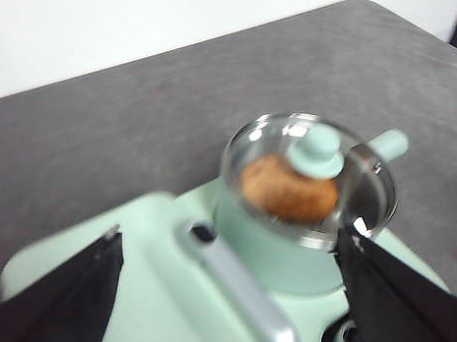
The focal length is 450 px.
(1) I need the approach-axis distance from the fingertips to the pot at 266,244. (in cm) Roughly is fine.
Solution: 22 centimeters
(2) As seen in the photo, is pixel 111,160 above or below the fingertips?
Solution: above
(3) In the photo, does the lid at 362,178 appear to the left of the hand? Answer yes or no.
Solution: no
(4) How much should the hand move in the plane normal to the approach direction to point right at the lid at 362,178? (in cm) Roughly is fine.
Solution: 13 centimeters right, 13 centimeters down
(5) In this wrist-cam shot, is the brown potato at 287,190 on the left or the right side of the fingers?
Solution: right
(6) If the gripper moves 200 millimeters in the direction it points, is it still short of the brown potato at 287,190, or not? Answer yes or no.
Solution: yes
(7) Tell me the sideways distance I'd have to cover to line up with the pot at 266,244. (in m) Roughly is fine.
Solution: 0.03 meters right
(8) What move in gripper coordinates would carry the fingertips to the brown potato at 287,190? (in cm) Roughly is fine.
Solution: 5 centimeters right, 12 centimeters down, 25 centimeters forward
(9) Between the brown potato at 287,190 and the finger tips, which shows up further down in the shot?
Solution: the finger tips
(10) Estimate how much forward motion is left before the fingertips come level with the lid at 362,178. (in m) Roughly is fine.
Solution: 0.31 meters
